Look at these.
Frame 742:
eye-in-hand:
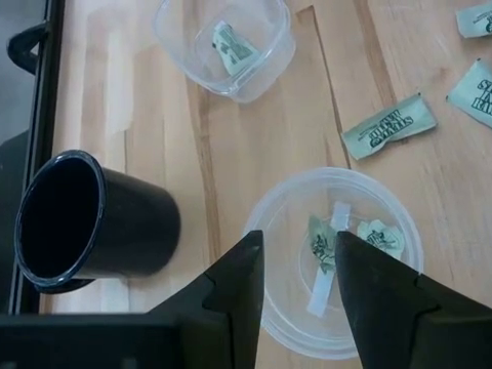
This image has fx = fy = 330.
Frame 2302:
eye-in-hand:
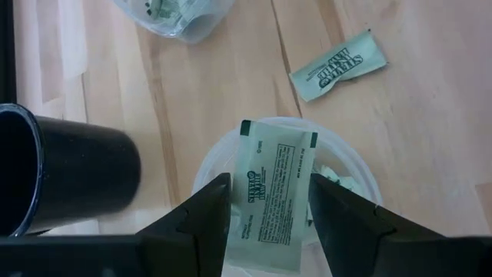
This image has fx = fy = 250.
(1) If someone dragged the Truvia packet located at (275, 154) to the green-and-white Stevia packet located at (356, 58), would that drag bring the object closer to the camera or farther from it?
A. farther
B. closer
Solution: A. farther
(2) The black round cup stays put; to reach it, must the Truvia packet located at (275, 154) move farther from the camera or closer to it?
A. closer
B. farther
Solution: B. farther
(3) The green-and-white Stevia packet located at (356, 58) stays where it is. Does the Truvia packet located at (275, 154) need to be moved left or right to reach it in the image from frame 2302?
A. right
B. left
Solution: A. right
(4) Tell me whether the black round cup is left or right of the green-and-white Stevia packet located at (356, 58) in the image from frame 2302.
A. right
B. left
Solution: B. left
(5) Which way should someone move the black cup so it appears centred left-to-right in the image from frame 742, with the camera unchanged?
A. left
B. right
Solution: B. right
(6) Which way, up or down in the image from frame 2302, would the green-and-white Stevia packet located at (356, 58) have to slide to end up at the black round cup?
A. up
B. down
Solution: B. down
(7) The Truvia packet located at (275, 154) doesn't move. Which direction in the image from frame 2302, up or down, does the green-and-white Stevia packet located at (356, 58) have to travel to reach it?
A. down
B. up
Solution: A. down
